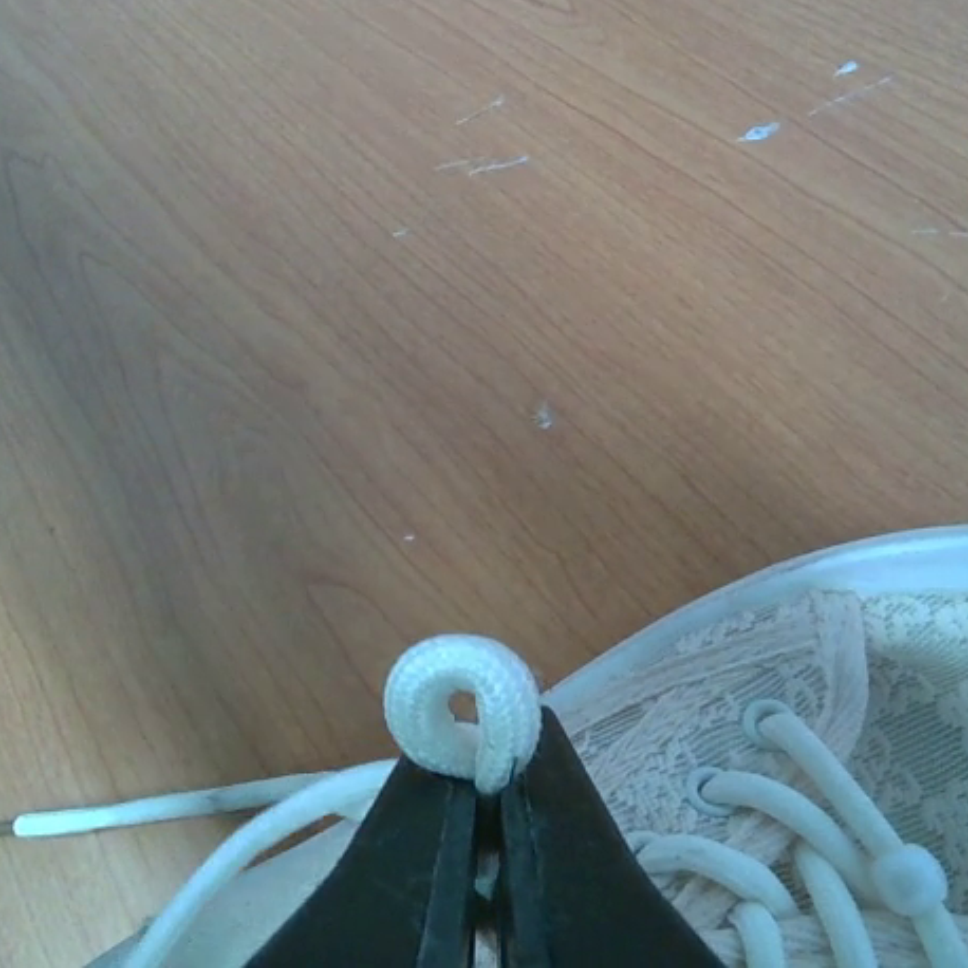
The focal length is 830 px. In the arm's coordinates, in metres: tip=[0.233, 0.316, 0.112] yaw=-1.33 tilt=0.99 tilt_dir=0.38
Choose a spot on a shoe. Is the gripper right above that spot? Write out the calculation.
Shoe: pixel (755, 747)
Where the gripper would land: (485, 752)
Offset right in the picture ≈ 0.035 m
Offset up in the picture ≈ 0.009 m
Picture right, in the arm's axes = (cos(yaw), sin(yaw)) = (cos(-1.33), sin(-1.33)) = (0.238, -0.971)
Picture up, in the arm's axes = (-sin(yaw), cos(yaw)) = (0.971, 0.238)
Move = offset right * picture right + offset up * picture up = 0.035 * (0.238, -0.971) + 0.009 * (0.971, 0.238) = (0.017, -0.032) m
Goal = tip + move = (0.233, 0.316) + (0.017, -0.032) = (0.250, 0.284) m
Distance to move = sqrt(0.017^2 + (-0.032)^2) = 0.036 m
Lined up (within 0.02 m)? 0.036 >= 0.02, so no
